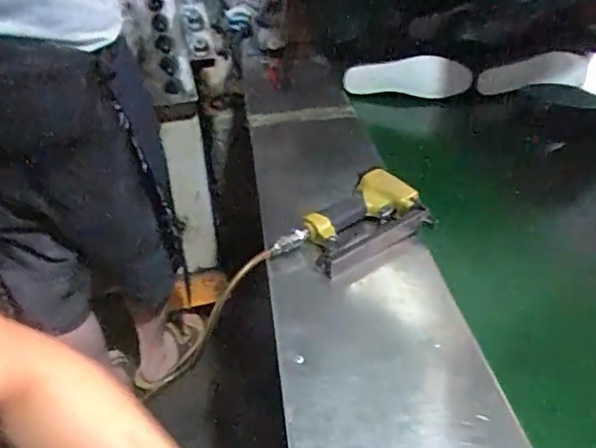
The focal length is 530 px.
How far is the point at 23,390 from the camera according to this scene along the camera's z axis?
39.6 cm

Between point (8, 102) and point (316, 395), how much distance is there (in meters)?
0.662

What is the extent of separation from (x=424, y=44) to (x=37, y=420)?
92.5cm

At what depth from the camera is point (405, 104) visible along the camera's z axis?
4.046ft

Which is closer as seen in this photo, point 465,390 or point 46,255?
point 465,390

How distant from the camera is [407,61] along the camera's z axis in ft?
3.615

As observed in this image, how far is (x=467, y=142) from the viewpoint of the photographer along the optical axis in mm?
1240

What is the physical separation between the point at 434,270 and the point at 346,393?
0.732 ft

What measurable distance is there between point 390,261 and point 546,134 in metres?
0.585

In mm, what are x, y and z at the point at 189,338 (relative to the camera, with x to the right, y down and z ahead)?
(-299, 315, 1458)

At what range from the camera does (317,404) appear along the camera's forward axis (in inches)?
21.25

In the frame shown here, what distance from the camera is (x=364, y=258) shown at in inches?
28.25

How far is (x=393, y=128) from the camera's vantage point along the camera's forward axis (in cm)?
134.4

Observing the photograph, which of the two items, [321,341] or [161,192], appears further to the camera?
[161,192]

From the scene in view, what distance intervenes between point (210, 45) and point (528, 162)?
32.86 inches

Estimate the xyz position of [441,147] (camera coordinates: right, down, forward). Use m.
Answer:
(0.343, -0.183, 1.271)

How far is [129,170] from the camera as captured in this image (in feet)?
3.006

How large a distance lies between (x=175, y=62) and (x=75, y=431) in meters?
1.078

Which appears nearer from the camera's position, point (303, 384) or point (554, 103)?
point (303, 384)

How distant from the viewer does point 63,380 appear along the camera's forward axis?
399mm

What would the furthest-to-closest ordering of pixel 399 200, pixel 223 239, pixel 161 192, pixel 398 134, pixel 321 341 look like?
pixel 223 239
pixel 398 134
pixel 161 192
pixel 399 200
pixel 321 341

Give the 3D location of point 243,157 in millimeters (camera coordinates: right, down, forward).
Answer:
(-154, -188, 1508)

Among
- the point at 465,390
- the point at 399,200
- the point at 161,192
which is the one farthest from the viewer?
the point at 161,192
